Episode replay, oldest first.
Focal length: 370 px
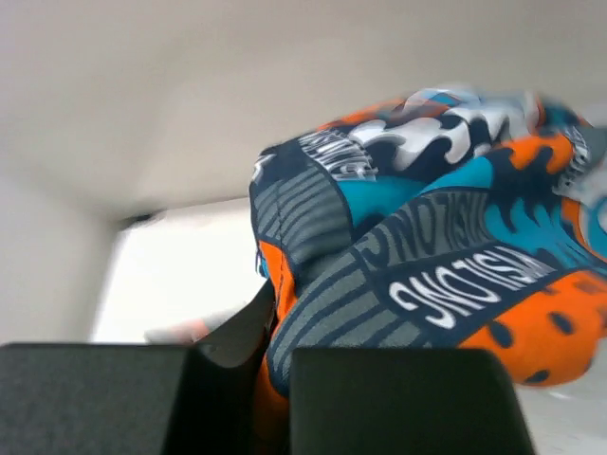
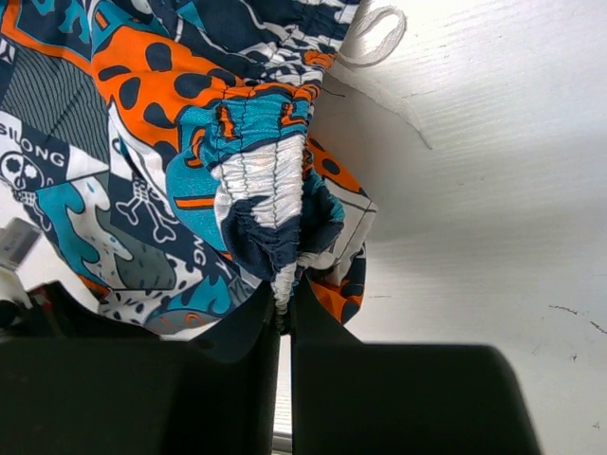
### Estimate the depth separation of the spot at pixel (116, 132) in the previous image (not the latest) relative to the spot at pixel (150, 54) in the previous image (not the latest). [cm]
How much farther the spot at pixel (116, 132) in the previous image (not the latest) is than the spot at pixel (150, 54) in the previous image (not the latest) from the camera: 19.4 centimetres.

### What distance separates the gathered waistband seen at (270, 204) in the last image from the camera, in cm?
The range from the camera to the gathered waistband seen at (270, 204) in the last image is 11.8 centimetres.

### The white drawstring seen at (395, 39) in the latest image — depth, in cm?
The distance between the lens and the white drawstring seen at (395, 39) in the latest image is 20.3 centimetres.

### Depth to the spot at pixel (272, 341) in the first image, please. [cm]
From the look of it, the spot at pixel (272, 341) in the first image is 7.7 centimetres from the camera.

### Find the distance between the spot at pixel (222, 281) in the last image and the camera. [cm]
The spot at pixel (222, 281) in the last image lies at roughly 29.3 centimetres from the camera.

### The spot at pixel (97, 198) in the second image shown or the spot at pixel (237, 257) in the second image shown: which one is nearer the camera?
Measured from the camera, the closer of the spot at pixel (97, 198) in the second image shown and the spot at pixel (237, 257) in the second image shown is the spot at pixel (237, 257) in the second image shown.

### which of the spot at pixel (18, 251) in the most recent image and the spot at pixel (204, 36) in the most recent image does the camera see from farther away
As for the spot at pixel (18, 251) in the most recent image and the spot at pixel (204, 36) in the most recent image, the farther away is the spot at pixel (18, 251) in the most recent image.

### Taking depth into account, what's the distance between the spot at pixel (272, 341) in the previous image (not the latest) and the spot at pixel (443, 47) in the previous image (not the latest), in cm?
The straight-line distance between the spot at pixel (272, 341) in the previous image (not the latest) and the spot at pixel (443, 47) in the previous image (not the latest) is 44.3 centimetres.

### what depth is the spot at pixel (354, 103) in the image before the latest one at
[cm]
The spot at pixel (354, 103) in the image before the latest one has a depth from the camera of 52.4 centimetres.

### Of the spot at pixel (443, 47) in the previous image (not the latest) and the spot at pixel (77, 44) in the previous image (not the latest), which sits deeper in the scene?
Of the spot at pixel (443, 47) in the previous image (not the latest) and the spot at pixel (77, 44) in the previous image (not the latest), the one with the larger depth is the spot at pixel (77, 44) in the previous image (not the latest).

